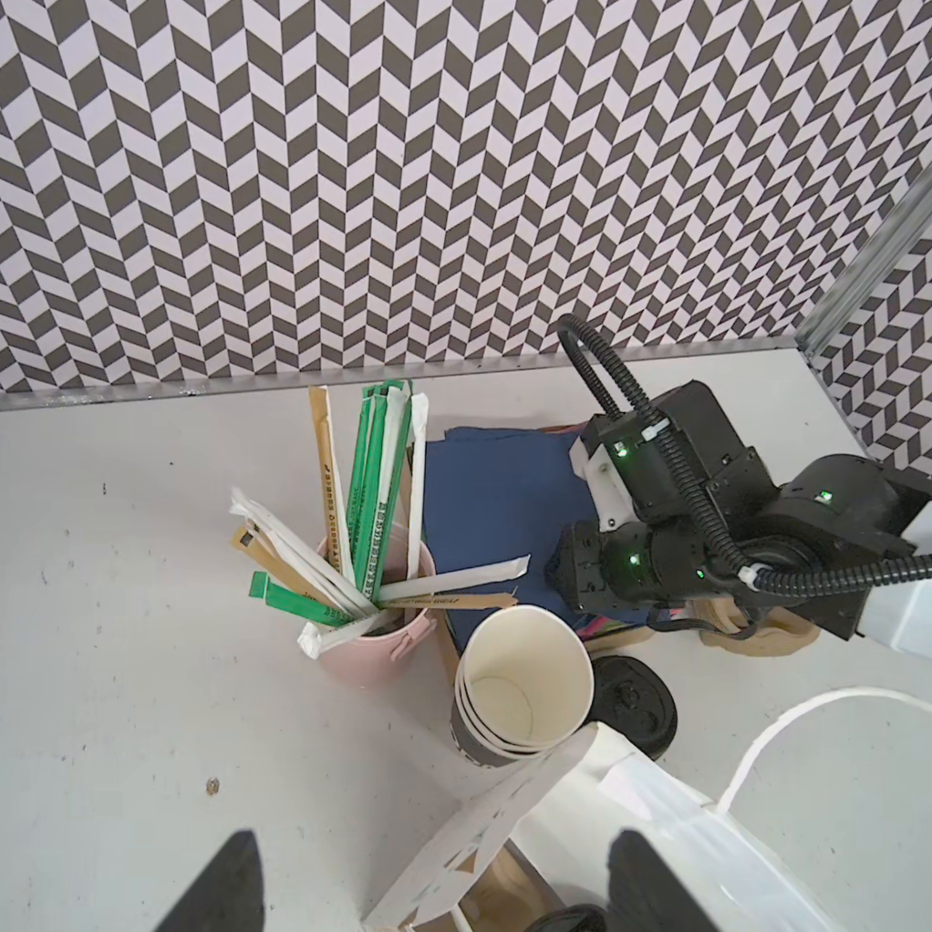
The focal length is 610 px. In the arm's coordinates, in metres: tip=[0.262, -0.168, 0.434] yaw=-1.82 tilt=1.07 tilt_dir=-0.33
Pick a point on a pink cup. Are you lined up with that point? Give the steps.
Pink cup: pixel (371, 661)
Where the gripper would land, going straight down: (314, 924)
Offset right in the picture ≈ 0.031 m
Offset up in the picture ≈ 0.162 m
Picture right, in the arm's axes = (cos(yaw), sin(yaw)) = (cos(-1.82), sin(-1.82)) = (-0.247, -0.969)
Picture up, in the arm's axes = (-sin(yaw), cos(yaw)) = (0.969, -0.247)
Move = offset right * picture right + offset up * picture up = 0.031 * (-0.247, -0.969) + 0.162 * (0.969, -0.247) = (0.149, -0.070) m
New position = tip + move = (0.262, -0.168) + (0.149, -0.070) = (0.411, -0.238) m
Length of the move = sqrt(0.149^2 + (-0.070)^2) = 0.165 m
Lined up (within 0.02 m)? 0.165 >= 0.02, so no
